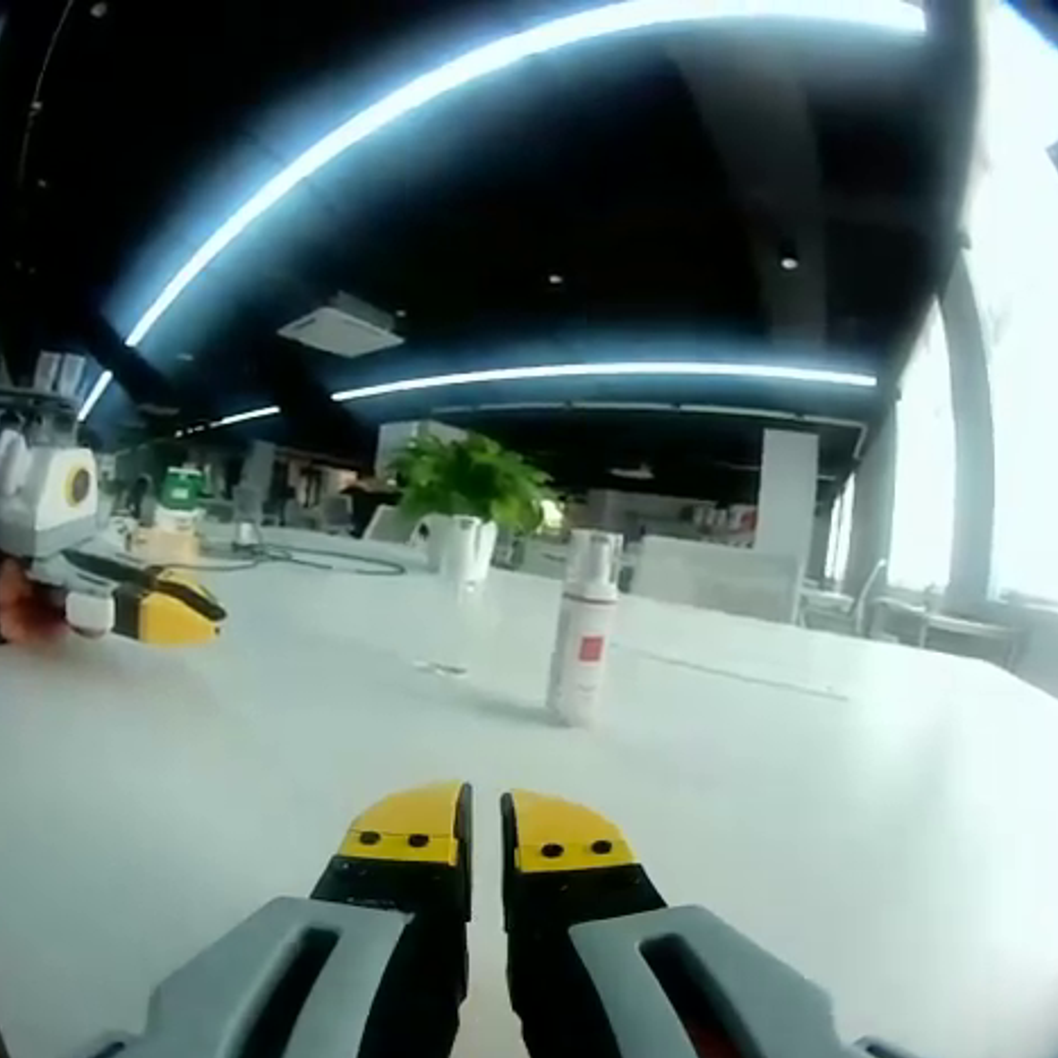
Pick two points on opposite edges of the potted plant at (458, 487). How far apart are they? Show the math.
True size ≈ 24.9 cm
Edge pixels: (412, 441), (497, 526)
Size in pixels = √((497 - 412)² + (526 - 441)²) = 120 px
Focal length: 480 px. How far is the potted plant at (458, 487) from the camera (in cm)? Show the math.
Depth = focal length × true size / size in pixels = 480 × 24.9 / 120 = 99.6 cm
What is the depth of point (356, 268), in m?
2.873
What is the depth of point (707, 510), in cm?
493.1
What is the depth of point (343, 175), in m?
1.928
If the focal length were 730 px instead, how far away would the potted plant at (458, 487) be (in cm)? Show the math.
Depth = focal length × true size / size in pixels = 730 × 24.9 / 120 = 151.5 cm
